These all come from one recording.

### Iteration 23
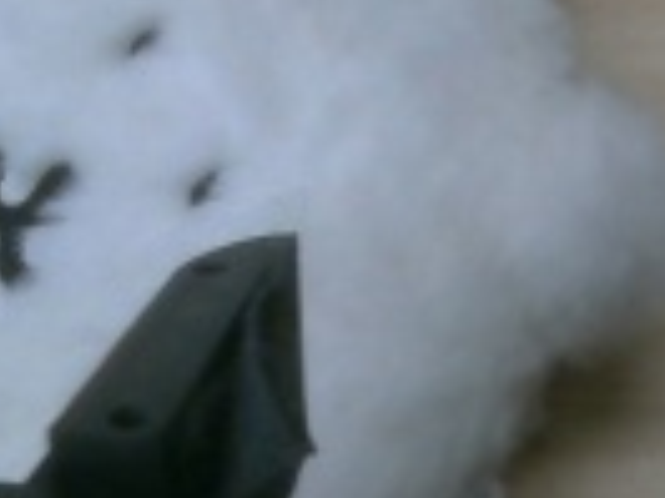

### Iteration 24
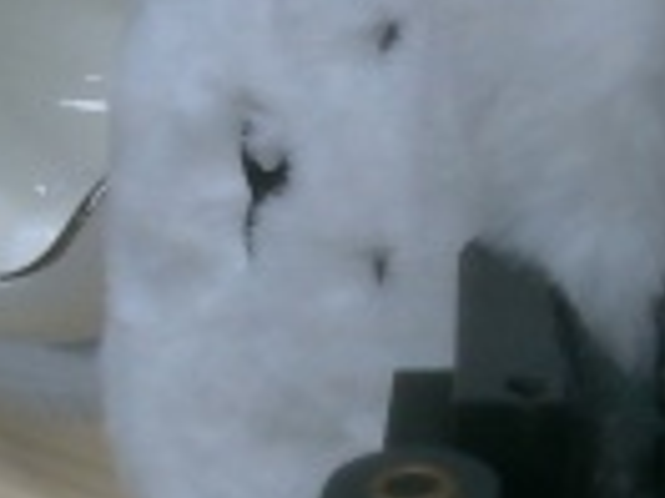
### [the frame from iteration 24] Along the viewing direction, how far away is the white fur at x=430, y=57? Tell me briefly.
Roughly 11.1 cm.

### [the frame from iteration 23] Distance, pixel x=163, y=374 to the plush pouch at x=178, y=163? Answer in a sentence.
That's roughly 7.8 cm.

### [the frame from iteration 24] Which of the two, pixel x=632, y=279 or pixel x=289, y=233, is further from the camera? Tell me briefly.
Looks like pixel x=289, y=233.

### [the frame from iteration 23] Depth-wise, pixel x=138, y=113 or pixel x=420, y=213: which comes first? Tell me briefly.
Pixel x=420, y=213, I think.

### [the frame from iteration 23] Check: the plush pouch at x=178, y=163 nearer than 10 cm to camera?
no

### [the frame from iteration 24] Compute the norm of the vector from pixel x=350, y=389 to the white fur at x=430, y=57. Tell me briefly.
About 4.5 cm apart.

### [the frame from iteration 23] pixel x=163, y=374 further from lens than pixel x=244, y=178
no

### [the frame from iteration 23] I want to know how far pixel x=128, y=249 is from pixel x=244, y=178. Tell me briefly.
Close to 1.7 cm.

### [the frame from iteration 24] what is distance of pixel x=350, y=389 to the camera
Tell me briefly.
13.5 cm, roughly.

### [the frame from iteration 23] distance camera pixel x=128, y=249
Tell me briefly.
Close to 14.3 cm.

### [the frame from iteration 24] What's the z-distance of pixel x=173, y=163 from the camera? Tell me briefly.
15.4 cm, roughly.

